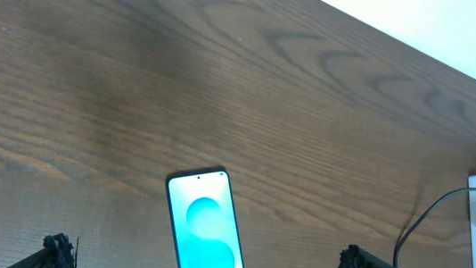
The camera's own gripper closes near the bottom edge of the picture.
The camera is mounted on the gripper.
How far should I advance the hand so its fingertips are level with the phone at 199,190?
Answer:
Approximately 8.2 in
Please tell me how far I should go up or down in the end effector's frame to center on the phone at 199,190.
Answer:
Down 4.0 in
